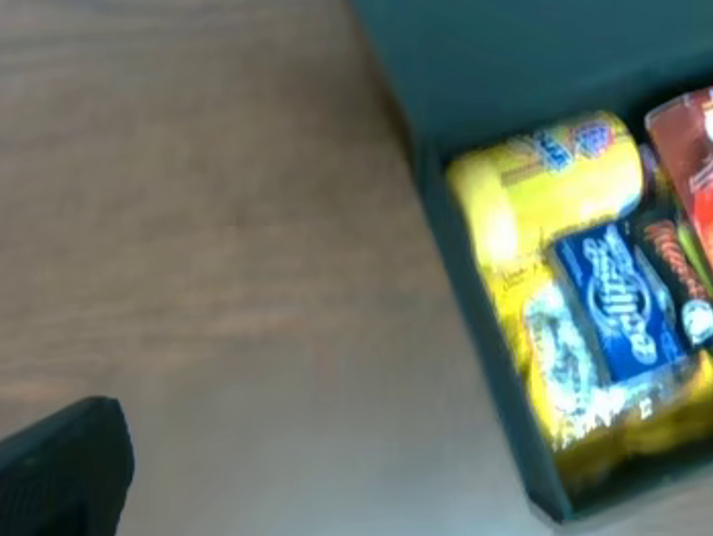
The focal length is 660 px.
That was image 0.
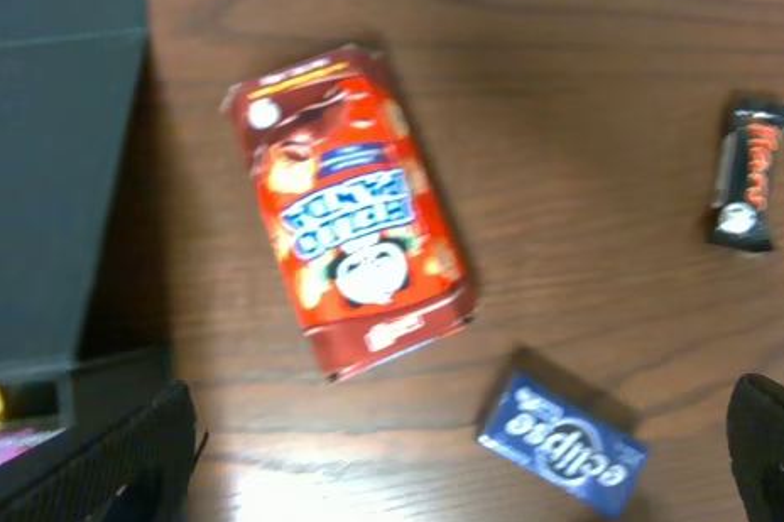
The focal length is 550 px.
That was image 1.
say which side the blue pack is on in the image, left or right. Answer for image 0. Right.
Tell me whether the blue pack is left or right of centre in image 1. Right.
